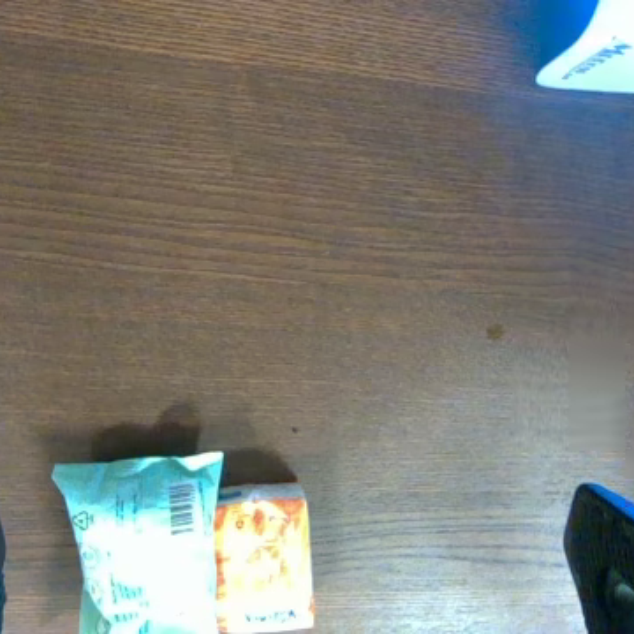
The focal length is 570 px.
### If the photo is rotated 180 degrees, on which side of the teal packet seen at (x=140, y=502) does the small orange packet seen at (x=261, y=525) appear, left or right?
left

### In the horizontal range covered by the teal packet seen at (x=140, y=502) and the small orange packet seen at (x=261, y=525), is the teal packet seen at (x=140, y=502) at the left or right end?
left

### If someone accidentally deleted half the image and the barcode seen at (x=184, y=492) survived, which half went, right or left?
right

